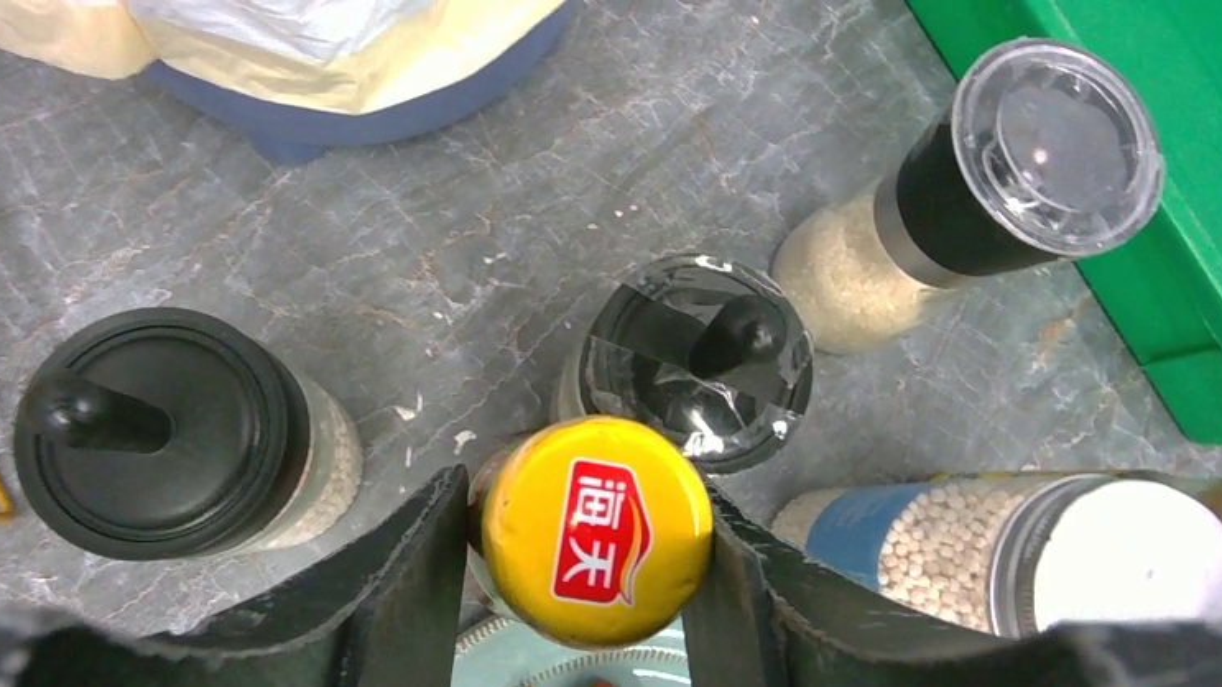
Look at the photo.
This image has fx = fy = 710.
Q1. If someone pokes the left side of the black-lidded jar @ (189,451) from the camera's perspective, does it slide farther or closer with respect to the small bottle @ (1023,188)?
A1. Closer.

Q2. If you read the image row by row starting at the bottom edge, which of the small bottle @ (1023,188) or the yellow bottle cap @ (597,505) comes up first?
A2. The yellow bottle cap.

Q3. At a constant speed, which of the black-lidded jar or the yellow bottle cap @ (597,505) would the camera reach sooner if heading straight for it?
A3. The yellow bottle cap.

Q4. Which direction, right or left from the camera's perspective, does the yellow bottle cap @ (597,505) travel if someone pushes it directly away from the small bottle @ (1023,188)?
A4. Left.

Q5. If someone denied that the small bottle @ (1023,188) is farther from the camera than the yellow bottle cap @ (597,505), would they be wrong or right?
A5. Wrong.

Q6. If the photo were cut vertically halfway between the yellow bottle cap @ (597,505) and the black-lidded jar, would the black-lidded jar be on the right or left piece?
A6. Left.

